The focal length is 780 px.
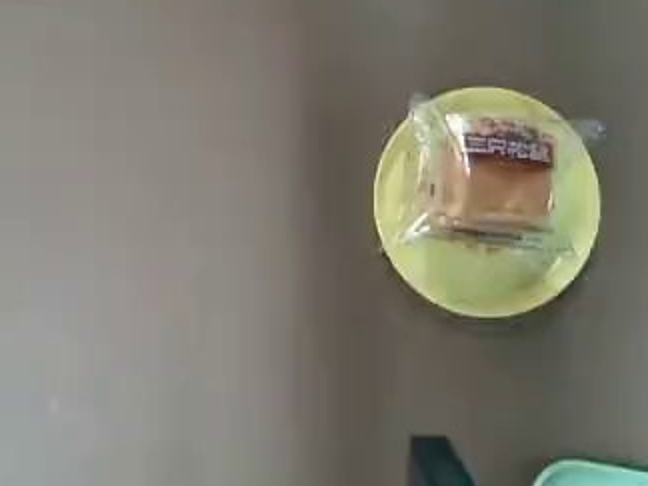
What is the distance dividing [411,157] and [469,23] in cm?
12.8

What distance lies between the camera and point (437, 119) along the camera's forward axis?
0.617 metres

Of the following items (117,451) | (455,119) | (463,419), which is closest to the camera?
(455,119)

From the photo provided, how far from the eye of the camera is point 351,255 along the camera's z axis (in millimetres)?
647

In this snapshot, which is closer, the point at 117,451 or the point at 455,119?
the point at 455,119

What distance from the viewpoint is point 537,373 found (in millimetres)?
668

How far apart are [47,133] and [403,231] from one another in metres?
0.302

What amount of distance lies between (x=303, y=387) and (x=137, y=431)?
13.8cm

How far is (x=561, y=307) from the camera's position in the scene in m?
0.673

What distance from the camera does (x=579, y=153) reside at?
0.664m

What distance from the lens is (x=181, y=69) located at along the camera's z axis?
2.061 feet

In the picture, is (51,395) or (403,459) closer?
(51,395)

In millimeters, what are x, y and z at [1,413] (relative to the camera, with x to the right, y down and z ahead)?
(-257, 136, 600)

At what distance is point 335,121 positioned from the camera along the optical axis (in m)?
0.647

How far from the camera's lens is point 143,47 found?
62.4cm

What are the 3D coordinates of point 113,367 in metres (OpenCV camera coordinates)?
(-0.170, 0.100, 0.614)

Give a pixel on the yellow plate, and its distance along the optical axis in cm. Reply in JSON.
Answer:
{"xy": [487, 283], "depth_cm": 65.8}

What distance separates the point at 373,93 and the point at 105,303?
0.281 metres
